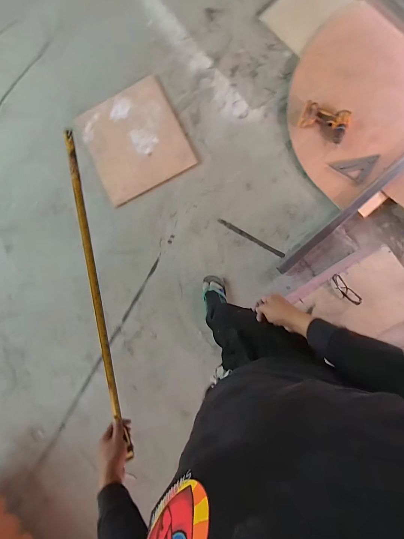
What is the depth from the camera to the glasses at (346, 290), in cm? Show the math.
Edges: (332, 277), (359, 305)
Real size parallel to the image plane: about 15.6 cm
Size in pixels = sqrt((359 - 332)^2 + (305 - 277)^2) = 39 px
Focal length: about 260 px
Depth = focal length * real size / size in pixels = 260 * 15.6 / 39 = 104.0 cm
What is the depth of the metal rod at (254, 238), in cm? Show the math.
Edges: (217, 219), (284, 256)
Real size parallel to the image plane: about 39.7 cm
Size in pixels = sqrt((284 - 217)^2 + (256 - 219)^2) = 77 px
Depth = focal length * real size / size in pixels = 260 * 39.7 / 77 = 134.1 cm
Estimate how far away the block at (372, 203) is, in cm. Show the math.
Edges: (360, 215), (384, 194)
Real size parallel to the image plane: about 15.9 cm
Size in pixels = sqrt((384 - 360)^2 + (215 - 194)^2) = 32 px
Depth = focal length * real size / size in pixels = 260 * 15.9 / 32 = 129.2 cm
